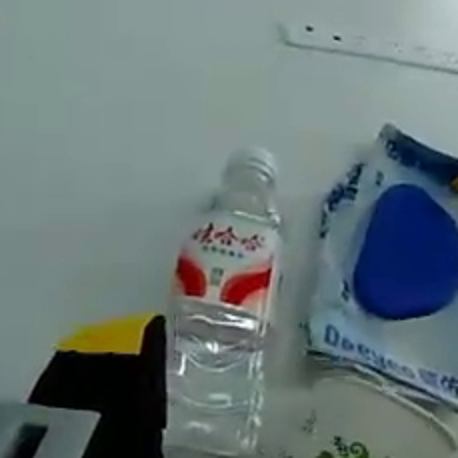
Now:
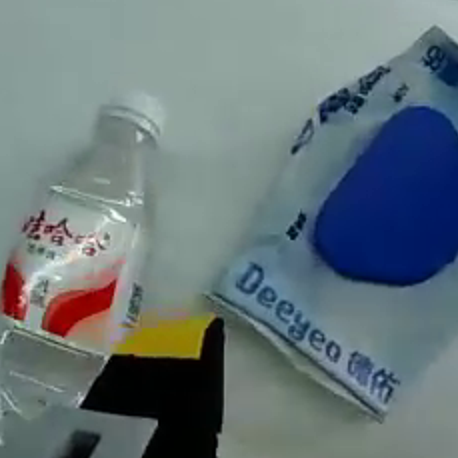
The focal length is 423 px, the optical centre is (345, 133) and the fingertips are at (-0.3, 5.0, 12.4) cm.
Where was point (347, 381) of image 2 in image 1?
[427, 389]
